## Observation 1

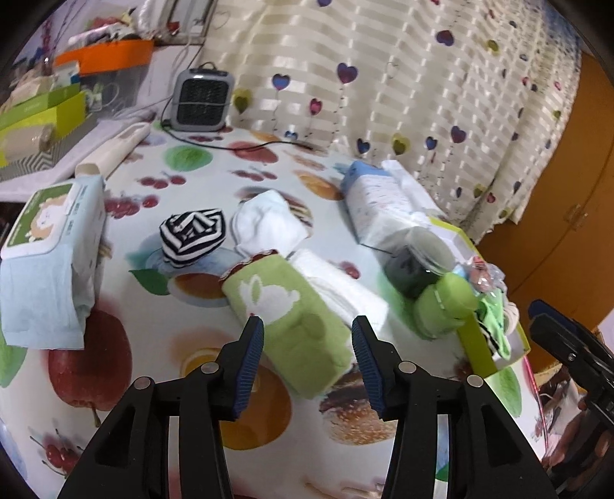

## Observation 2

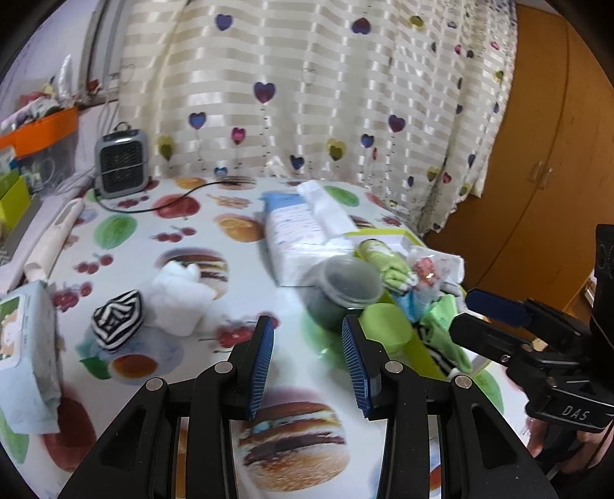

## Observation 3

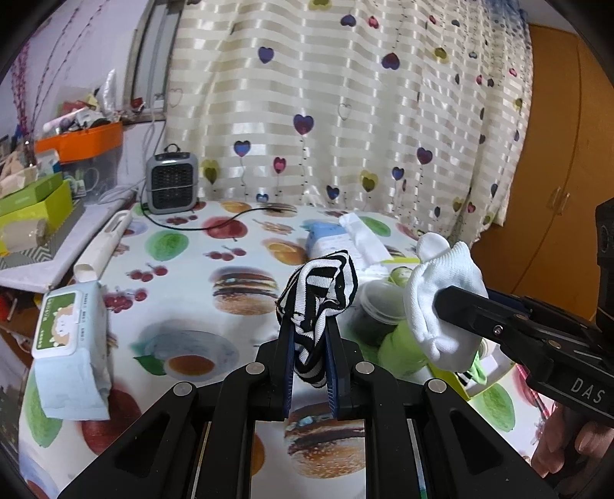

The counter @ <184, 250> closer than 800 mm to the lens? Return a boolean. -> true
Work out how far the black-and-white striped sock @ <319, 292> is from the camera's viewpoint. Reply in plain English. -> Along the camera's viewing axis, the black-and-white striped sock @ <319, 292> is 111 mm out.
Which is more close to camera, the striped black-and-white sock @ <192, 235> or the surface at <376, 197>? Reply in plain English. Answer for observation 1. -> When the striped black-and-white sock @ <192, 235> and the surface at <376, 197> are compared by distance to the camera, the closer is the striped black-and-white sock @ <192, 235>.
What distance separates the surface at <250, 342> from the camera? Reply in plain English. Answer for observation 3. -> Along the camera's viewing axis, the surface at <250, 342> is 257 mm out.
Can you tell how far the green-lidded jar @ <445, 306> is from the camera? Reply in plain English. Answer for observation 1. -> The depth at the green-lidded jar @ <445, 306> is 199 mm.
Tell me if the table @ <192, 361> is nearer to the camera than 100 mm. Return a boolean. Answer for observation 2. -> false
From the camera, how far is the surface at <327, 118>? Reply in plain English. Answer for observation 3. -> The surface at <327, 118> is at a depth of 592 mm.
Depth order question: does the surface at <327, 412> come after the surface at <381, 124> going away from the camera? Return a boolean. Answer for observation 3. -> false
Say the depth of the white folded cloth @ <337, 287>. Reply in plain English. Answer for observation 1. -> The camera is separated from the white folded cloth @ <337, 287> by 202 mm.
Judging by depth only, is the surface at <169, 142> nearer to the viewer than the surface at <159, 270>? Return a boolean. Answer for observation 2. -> false
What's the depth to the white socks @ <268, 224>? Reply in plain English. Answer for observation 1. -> Seen from the camera, the white socks @ <268, 224> lie at a depth of 208 mm.
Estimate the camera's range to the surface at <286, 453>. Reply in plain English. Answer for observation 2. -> The surface at <286, 453> lies at roughly 147 mm from the camera.
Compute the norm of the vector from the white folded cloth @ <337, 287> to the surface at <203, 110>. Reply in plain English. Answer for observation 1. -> The white folded cloth @ <337, 287> and the surface at <203, 110> are 418 mm apart.
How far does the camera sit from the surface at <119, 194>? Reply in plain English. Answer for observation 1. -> The surface at <119, 194> is at a depth of 213 mm.
